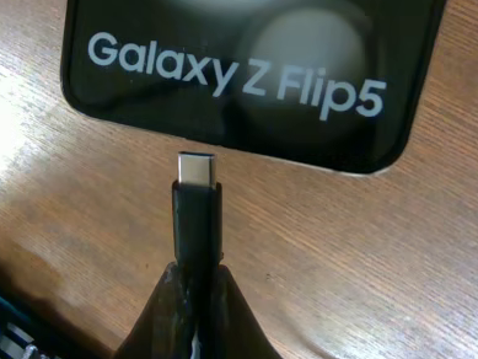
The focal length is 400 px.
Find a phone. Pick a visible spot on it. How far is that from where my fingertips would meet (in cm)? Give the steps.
Where the fingertips would meet: at (203, 284), depth ~ 9.5 cm
Phone: at (252, 22), depth ~ 7.6 cm
Ahead = object depth - fingertip depth = 7.6 - 9.5 = -1.9 cm
Right of the fingertips ~ 0.9 cm
Down from the fingertips ~ -5.7 cm
Straight-line distance = sqrt(ahead**2 + right**2 + down**2) = sqrt((-1.9)**2 + 0.9**2 + (-5.7)**2) = 6.1 cm
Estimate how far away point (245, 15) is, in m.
0.08
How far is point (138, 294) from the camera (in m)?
0.27
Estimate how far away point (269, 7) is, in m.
0.07
